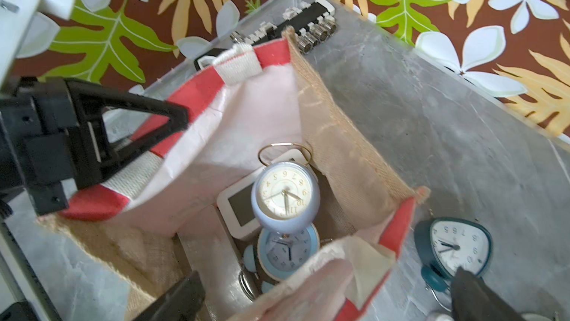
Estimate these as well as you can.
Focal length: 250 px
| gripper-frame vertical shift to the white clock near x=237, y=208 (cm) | 14 down |
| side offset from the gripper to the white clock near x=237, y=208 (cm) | 12 to the left |
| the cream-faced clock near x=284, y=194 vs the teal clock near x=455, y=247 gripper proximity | cream-faced clock |
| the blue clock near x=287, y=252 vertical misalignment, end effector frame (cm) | 17 down |
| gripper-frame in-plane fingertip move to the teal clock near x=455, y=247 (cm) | 18 to the right, 18 down |
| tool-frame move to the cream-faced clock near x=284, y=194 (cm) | 5 to the left, 10 down, 19 forward |
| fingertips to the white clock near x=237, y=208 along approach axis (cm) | 22 |
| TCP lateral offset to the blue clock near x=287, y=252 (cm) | 4 to the left |
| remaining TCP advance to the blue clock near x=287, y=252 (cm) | 17 |
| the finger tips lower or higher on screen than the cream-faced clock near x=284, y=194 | lower |
